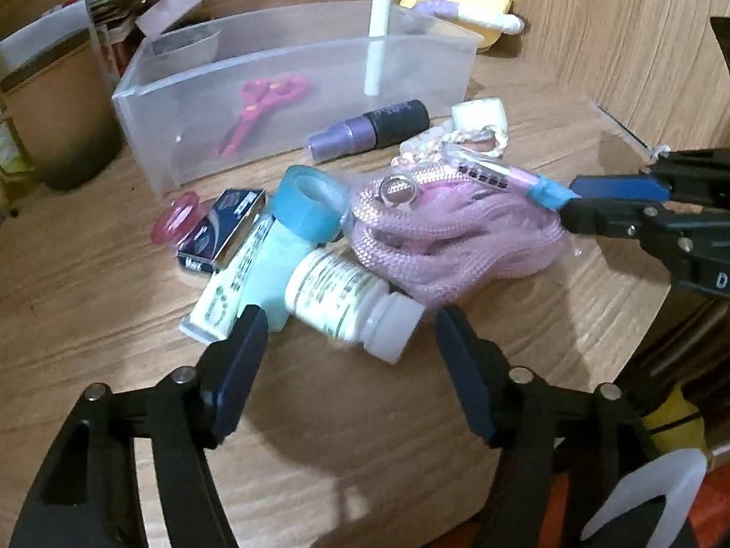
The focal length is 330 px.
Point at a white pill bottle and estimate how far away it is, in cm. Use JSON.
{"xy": [348, 299], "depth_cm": 11.2}
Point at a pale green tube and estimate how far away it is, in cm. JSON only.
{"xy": [231, 278], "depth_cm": 13.3}
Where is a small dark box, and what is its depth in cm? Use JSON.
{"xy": [223, 230], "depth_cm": 14.0}
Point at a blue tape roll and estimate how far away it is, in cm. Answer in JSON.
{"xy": [311, 203], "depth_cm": 13.9}
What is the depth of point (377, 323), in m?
0.11
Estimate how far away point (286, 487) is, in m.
0.09
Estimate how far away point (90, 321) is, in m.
0.12
